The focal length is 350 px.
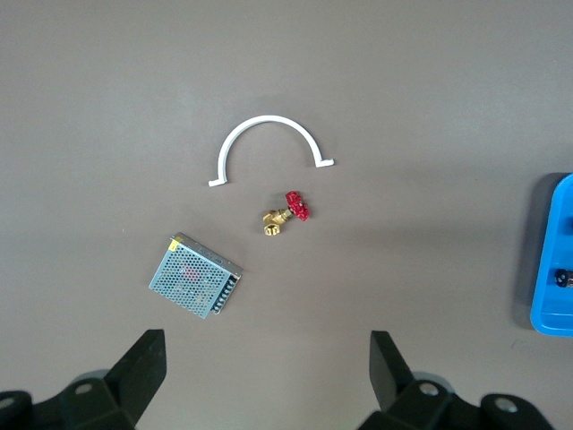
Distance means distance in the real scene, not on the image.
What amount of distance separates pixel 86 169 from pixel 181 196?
6.67 inches

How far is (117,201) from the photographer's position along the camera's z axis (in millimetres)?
593

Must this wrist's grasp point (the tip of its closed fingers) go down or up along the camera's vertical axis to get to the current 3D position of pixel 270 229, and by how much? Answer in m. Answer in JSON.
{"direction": "up", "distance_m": 0.045}

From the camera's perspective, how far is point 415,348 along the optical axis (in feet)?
2.00

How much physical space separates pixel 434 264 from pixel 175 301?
44.0 centimetres

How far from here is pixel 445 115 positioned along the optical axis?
52.8 cm

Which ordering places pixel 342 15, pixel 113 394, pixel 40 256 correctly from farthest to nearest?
pixel 40 256 > pixel 342 15 > pixel 113 394

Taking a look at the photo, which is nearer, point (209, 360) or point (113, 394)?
point (113, 394)

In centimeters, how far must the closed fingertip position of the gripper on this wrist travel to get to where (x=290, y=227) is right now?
42.0

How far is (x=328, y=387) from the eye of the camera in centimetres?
63.8

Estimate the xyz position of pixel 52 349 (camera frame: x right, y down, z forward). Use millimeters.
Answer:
(-457, 253, 663)

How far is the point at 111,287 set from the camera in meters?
0.63

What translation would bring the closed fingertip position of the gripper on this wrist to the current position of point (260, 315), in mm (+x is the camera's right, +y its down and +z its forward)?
(-42, 111, 454)

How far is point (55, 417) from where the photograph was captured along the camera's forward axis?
0.10m

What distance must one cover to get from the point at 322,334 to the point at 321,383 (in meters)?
0.10

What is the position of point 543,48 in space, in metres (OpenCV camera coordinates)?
(0.370, -0.247, 0.500)

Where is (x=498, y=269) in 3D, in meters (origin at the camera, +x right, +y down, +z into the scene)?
(0.346, 0.084, 0.571)

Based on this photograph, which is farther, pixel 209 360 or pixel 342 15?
pixel 209 360

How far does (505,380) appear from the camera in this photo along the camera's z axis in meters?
0.61

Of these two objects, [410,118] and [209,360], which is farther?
[209,360]

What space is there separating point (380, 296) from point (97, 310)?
0.52 metres

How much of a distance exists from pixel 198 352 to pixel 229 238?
23.0 cm

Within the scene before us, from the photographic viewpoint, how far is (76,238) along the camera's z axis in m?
0.61

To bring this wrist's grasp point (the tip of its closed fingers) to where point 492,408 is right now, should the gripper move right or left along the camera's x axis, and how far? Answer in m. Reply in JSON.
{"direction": "right", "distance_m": 0.067}

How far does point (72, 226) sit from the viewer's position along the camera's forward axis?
608mm

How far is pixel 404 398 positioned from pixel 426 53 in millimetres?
535

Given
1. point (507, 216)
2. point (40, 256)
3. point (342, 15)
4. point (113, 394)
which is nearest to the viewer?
point (113, 394)
